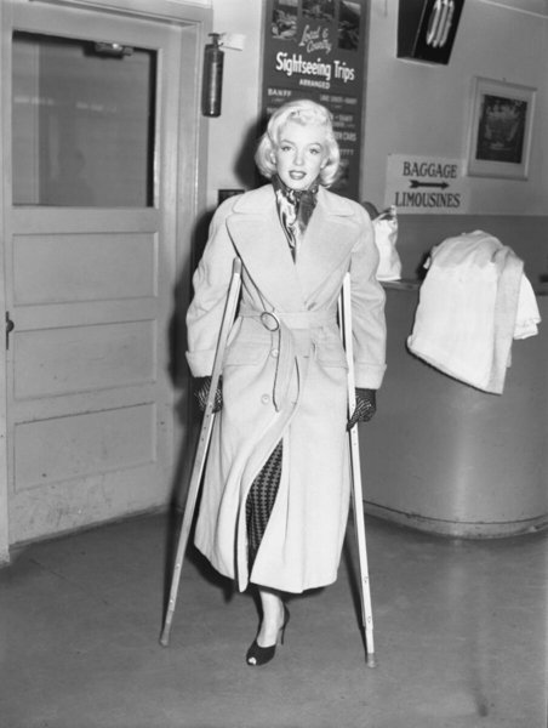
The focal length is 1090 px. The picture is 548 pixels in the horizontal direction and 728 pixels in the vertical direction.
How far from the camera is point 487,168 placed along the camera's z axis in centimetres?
695

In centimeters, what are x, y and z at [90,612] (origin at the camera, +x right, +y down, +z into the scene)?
(-71, 96, 423)

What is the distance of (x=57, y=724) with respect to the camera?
3.35 m

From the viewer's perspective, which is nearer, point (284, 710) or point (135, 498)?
point (284, 710)

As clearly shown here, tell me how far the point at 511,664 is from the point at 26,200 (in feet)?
14.5

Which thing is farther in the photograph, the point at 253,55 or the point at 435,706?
the point at 253,55

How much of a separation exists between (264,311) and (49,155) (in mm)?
3730

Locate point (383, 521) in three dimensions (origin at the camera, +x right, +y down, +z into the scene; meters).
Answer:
(0.55, 0.78, 5.44)

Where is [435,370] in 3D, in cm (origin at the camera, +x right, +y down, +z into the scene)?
(77, 3, 516)

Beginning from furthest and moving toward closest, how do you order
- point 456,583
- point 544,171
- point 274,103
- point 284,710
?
1. point 544,171
2. point 274,103
3. point 456,583
4. point 284,710

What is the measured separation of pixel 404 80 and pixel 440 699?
3838 mm

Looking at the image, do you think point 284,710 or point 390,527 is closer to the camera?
point 284,710

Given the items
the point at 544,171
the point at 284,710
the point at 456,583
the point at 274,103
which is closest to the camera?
the point at 284,710

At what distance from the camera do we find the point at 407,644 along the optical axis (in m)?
4.00

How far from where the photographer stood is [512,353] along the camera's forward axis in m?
5.12

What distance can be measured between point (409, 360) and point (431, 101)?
1.99 metres

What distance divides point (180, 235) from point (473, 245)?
4.65 ft

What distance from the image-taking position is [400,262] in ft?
19.0

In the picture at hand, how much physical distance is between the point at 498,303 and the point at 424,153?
184 cm

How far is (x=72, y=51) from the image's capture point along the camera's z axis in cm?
686

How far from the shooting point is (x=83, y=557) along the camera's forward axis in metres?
4.84

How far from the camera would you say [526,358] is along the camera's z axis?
515 centimetres

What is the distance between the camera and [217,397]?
12.4 ft
